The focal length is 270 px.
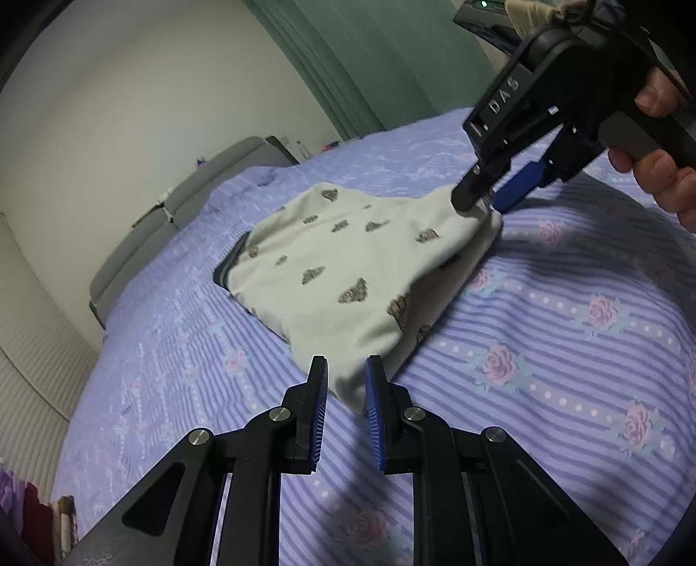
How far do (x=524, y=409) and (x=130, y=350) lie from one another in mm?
625

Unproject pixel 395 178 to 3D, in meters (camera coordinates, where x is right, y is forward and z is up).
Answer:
(0.067, 0.323, 0.154)

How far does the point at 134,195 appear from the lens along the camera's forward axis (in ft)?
4.783

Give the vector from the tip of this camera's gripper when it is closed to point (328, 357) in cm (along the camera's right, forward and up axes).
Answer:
(-0.8, 1.0, 0.2)

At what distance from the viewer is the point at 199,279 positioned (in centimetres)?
43.6

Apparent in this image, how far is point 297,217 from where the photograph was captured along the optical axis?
294mm

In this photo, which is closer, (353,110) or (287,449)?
(287,449)

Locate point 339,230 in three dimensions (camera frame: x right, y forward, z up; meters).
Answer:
(-0.005, 0.236, 0.058)

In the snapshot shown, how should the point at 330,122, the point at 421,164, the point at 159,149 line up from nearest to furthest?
the point at 421,164 → the point at 159,149 → the point at 330,122

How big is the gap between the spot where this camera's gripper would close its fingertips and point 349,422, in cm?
3.1

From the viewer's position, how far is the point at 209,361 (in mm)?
229

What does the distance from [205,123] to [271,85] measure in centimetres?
62.8

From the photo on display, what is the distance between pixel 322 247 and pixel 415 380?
14.0cm

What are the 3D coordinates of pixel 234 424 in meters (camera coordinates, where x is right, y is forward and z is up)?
(-0.074, 0.156, -0.087)

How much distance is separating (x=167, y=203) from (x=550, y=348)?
205.9 cm

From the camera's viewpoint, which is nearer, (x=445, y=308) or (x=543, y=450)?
(x=543, y=450)

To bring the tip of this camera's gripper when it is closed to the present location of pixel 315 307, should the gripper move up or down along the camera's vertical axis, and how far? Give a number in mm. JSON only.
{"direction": "up", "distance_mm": 28}

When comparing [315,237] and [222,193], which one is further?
[222,193]

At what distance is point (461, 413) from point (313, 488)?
0.264 ft

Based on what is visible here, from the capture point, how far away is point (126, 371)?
343 millimetres

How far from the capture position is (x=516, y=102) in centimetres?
7.1

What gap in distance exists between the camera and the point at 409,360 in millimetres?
141

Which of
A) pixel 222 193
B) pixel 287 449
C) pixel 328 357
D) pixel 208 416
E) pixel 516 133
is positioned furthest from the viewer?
pixel 222 193

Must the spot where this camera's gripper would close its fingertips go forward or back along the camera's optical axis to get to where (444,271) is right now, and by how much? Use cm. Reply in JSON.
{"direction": "forward", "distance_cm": 2.8}

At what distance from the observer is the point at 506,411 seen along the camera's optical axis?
0.321 ft

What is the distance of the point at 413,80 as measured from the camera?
3.618 ft

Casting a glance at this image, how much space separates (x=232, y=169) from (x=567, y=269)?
1.905 m
